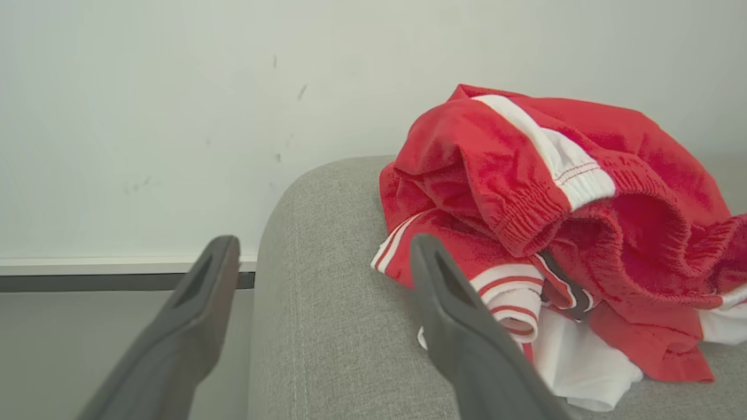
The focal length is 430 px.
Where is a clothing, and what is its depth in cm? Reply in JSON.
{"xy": [570, 204], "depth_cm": 18.0}
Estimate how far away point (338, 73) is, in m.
0.50
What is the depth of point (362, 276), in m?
0.30
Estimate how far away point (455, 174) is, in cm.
22.6
